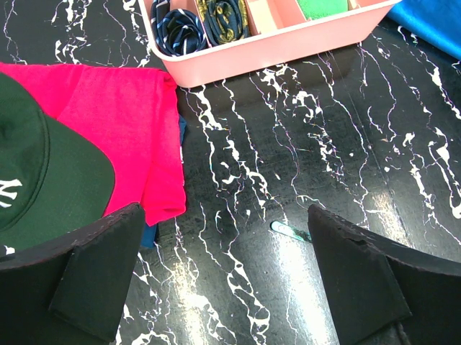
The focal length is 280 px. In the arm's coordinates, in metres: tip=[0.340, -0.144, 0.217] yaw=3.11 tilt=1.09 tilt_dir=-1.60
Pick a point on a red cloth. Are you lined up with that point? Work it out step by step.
Red cloth: pixel (122, 108)
Going straight down, the gripper lands at: (229, 227)
Gap right in the image ≈ -0.133 m
Gap up in the image ≈ 0.140 m
Image right, in the arm's axes = (cos(yaw), sin(yaw)) = (cos(3.11), sin(3.11)) = (-1.000, 0.032)
Image up, in the arm's axes = (-sin(yaw), cos(yaw)) = (-0.032, -1.000)
Move = gap right × image right + gap up × image up = -0.133 × (-1.000, 0.032) + 0.140 × (-0.032, -1.000) = (0.129, -0.144) m
Target = tip + move = (0.340, -0.144) + (0.129, -0.144) = (0.469, -0.288) m
Distance to move = √(0.129² + (-0.144)²) = 0.193 m
Lined up (within 0.02 m)? 0.193 ≥ 0.02, so no
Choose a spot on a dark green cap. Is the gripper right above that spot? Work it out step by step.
Dark green cap: pixel (56, 177)
Going straight down, the gripper lands at: (229, 227)
Gap right in the image ≈ -0.192 m
Gap up in the image ≈ 0.049 m
Image right, in the arm's axes = (cos(yaw), sin(yaw)) = (cos(3.11), sin(3.11)) = (-1.000, 0.032)
Image up, in the arm's axes = (-sin(yaw), cos(yaw)) = (-0.032, -1.000)
Move = gap right × image right + gap up × image up = -0.192 × (-1.000, 0.032) + 0.049 × (-0.032, -1.000) = (0.190, -0.055) m
Target = tip + move = (0.340, -0.144) + (0.190, -0.055) = (0.530, -0.199) m
Distance to move = √(0.190² + (-0.055)²) = 0.198 m
Lined up (within 0.02 m)? 0.198 ≥ 0.02, so no
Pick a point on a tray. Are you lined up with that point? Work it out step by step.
Tray: pixel (284, 37)
Going straight down, the gripper lands at: (229, 227)
Gap right in the image ≈ 0.059 m
Gap up in the image ≈ 0.214 m
Image right, in the arm's axes = (cos(yaw), sin(yaw)) = (cos(3.11), sin(3.11)) = (-1.000, 0.032)
Image up, in the arm's axes = (-sin(yaw), cos(yaw)) = (-0.032, -1.000)
Move = gap right × image right + gap up × image up = 0.059 × (-1.000, 0.032) + 0.214 × (-0.032, -1.000) = (-0.066, -0.212) m
Target = tip + move = (0.340, -0.144) + (-0.066, -0.212) = (0.274, -0.356) m
Distance to move = √((-0.066)² + (-0.212)²) = 0.222 m
Lined up (within 0.02 m)? 0.222 ≥ 0.02, so no
